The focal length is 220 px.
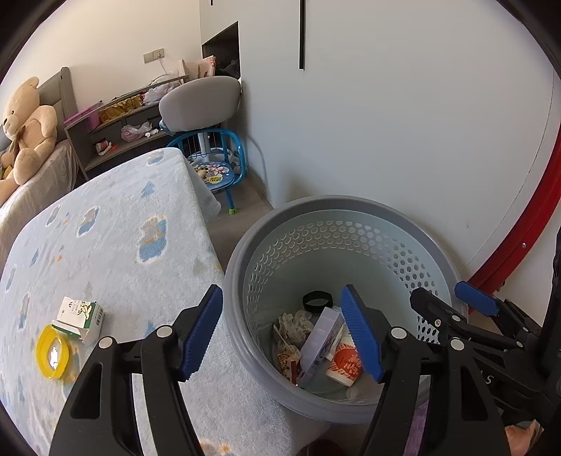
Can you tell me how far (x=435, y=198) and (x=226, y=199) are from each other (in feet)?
3.010

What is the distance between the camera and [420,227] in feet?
0.793

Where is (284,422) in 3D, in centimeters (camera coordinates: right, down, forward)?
(0.2, 14.7, 12.8)

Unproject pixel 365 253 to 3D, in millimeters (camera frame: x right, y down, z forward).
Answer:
(131, 21, 320)

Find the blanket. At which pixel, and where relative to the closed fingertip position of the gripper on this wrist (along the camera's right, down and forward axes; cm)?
(123, 228), offset (-25.4, -5.3, 14.7)

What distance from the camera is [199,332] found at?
8.0 cm

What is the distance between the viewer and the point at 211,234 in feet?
2.930

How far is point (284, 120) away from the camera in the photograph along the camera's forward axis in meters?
0.590

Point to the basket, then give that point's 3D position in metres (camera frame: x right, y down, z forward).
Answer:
(351, 207), at (0.095, -0.044, 0.282)

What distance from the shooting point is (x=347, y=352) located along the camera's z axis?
1.024 feet

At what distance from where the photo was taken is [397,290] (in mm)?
295

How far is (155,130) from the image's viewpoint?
39.25 inches

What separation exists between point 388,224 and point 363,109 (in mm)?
225

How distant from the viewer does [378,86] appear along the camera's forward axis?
0.269 meters

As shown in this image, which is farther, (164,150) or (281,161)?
(281,161)

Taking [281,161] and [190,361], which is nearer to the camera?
[190,361]

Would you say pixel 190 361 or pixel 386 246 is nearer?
pixel 190 361

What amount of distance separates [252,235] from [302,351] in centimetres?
22.5

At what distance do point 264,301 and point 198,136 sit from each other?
100.2 cm
